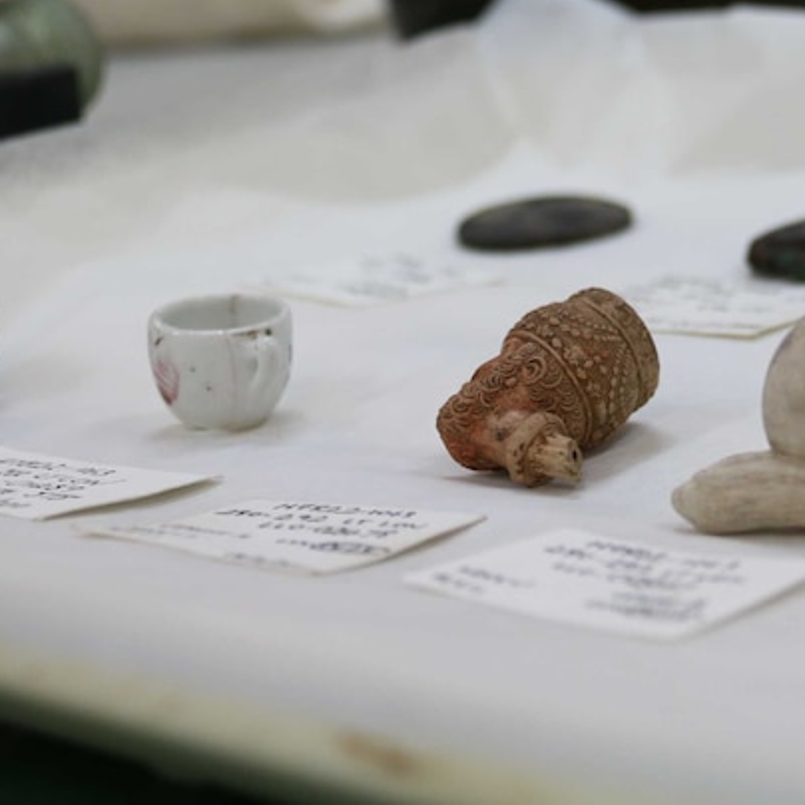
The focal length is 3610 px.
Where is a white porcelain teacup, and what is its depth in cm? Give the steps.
Location: (222, 359)
Endpoints: (154, 371), (289, 345)
Span in the image = √((289 - 154)² + (371 - 345)²) = 137 px
Real span ≈ 2.0 cm
Distance = focal length · real span / span in the image = 3610 · 2.0 / 137 = 52.7 cm
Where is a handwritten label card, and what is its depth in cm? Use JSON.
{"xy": [618, 582], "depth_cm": 45.3}
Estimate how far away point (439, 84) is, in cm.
71.4
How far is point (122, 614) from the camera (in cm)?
45.0
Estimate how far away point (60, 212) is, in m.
0.642
